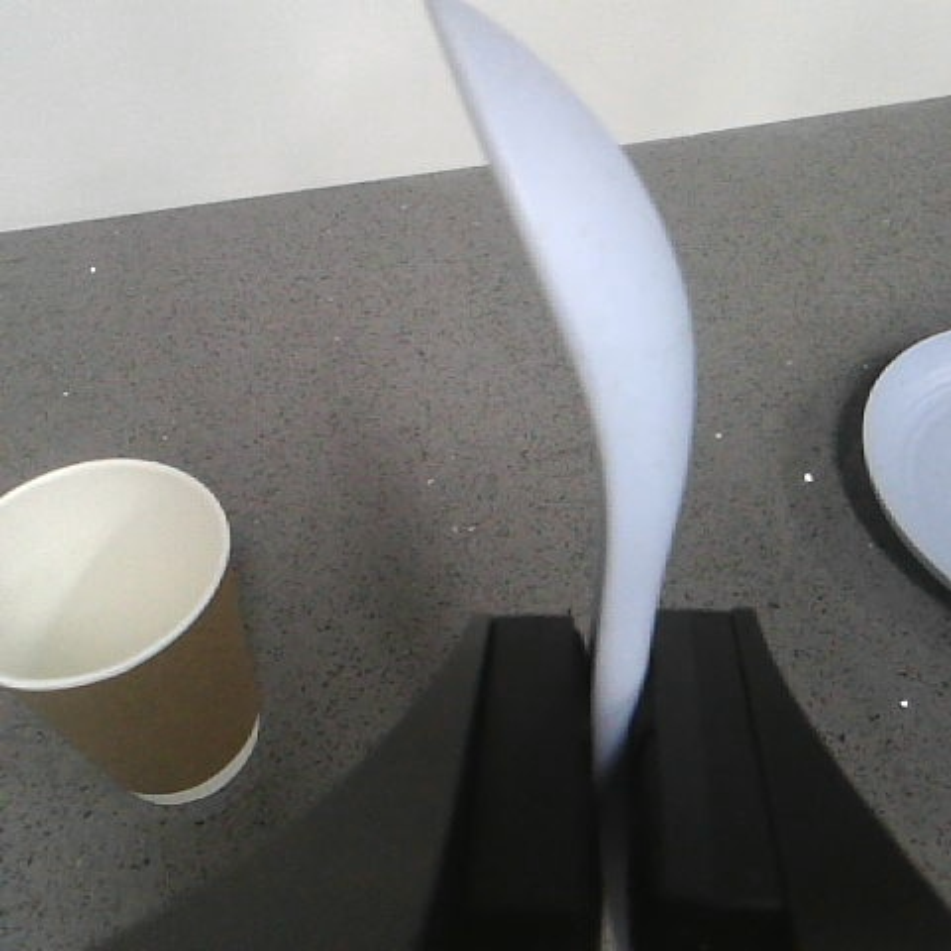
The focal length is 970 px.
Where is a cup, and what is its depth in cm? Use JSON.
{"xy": [143, 664], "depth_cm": 30.2}
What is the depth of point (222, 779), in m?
0.398
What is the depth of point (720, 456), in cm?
53.9
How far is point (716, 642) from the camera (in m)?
0.109
